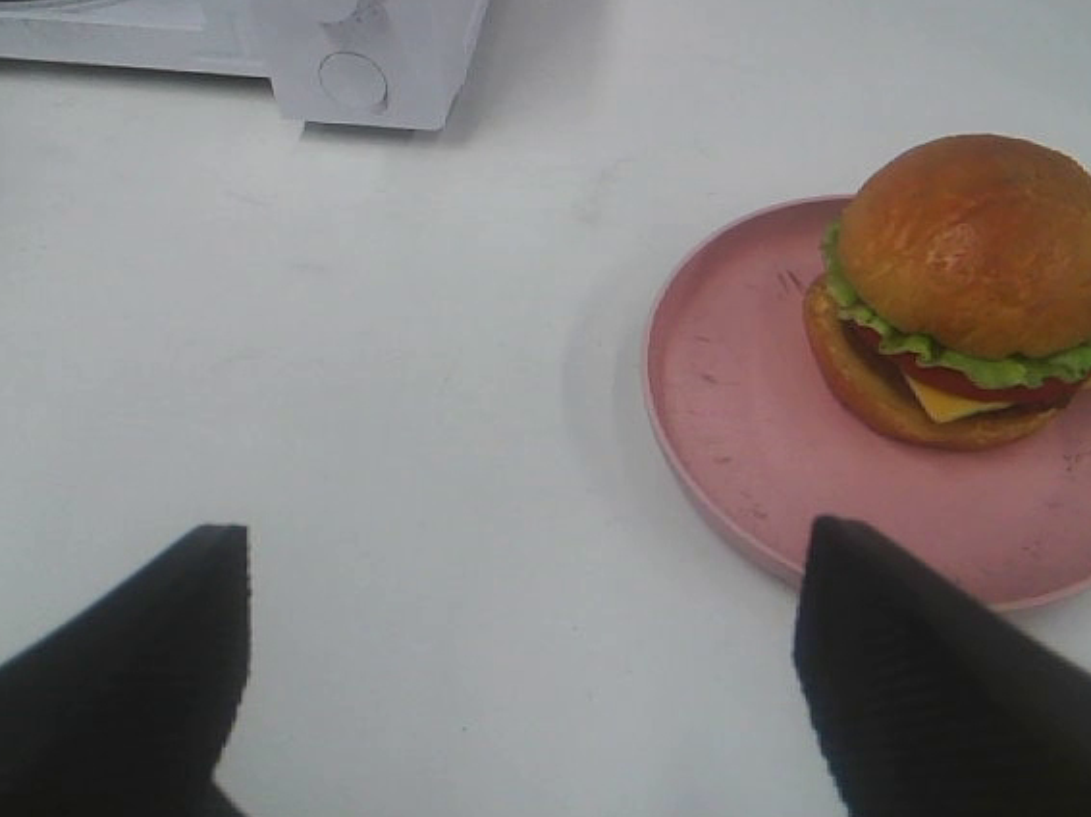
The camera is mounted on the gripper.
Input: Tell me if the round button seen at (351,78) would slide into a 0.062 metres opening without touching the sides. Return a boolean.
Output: true
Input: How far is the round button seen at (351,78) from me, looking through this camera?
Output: 49.3 centimetres
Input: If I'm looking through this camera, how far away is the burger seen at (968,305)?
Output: 34.4 centimetres
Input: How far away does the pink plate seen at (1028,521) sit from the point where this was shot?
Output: 38.1 centimetres
